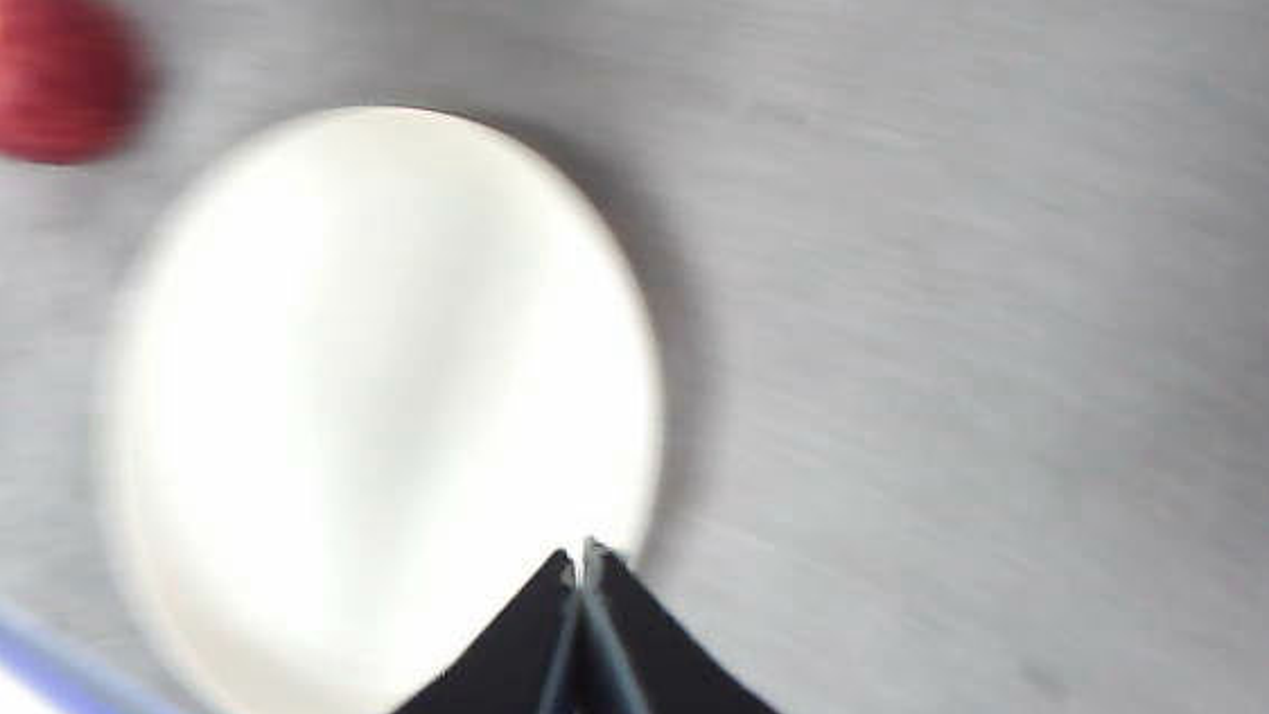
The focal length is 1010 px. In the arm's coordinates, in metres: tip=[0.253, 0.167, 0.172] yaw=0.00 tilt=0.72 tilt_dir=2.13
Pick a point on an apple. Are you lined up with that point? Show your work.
Apple: pixel (21, 59)
Where the gripper would land if lowered vertically: (834, 590)
Error right in the picture ~ -0.262 m
Error up in the picture ~ 0.177 m
Picture right, in the arm's axes = (cos(yaw), sin(yaw)) = (cos(0.00), sin(0.00)) = (1.000, 0.000)
Picture up, in the arm's axes = (-sin(yaw), cos(yaw)) = (0.000, 1.000)
Move = error right * picture right + error up * picture up = -0.262 * (1.000, 0.000) + 0.177 * (0.000, 1.000) = (-0.262, 0.177) m
Target = tip + move = (0.253, 0.167) + (-0.262, 0.177) = (-0.009, 0.344) m
Distance to move = sqrt((-0.262)**2 + 0.177**2) = 0.316 m
Lined up (within 0.02 m)? 0.316 >= 0.02, so no
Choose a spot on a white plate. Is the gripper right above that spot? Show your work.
White plate: pixel (382, 382)
Where the gripper would land if lowered vertically: (834, 590)
Error right in the picture ~ -0.148 m
Error up in the picture ~ 0.067 m
Picture right, in the arm's axes = (cos(yaw), sin(yaw)) = (cos(0.00), sin(0.00)) = (1.000, 0.000)
Picture up, in the arm's axes = (-sin(yaw), cos(yaw)) = (0.000, 1.000)
Move = error right * picture right + error up * picture up = -0.148 * (1.000, 0.000) + 0.067 * (0.000, 1.000) = (-0.148, 0.067) m
Target = tip + move = (0.253, 0.167) + (-0.148, 0.067) = (0.105, 0.234) m
Distance to move = sqrt((-0.148)**2 + 0.067**2) = 0.162 m
Lined up (within 0.02 m)? 0.162 >= 0.02, so no
